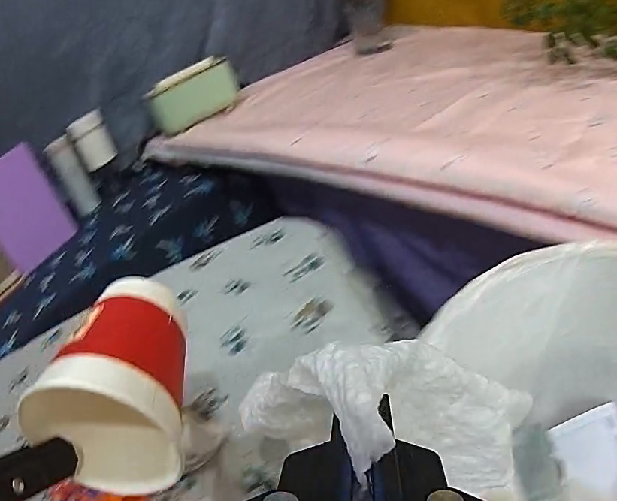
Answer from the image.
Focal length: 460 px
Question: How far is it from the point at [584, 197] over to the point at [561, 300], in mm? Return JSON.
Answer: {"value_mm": 88}

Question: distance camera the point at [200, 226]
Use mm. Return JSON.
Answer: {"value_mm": 855}

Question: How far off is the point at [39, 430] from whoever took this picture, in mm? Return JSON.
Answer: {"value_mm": 159}

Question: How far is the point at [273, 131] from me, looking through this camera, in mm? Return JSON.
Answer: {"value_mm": 691}

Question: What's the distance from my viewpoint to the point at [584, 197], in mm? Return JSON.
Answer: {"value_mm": 326}

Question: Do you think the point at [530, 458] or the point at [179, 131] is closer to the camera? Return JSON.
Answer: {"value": "point at [530, 458]"}

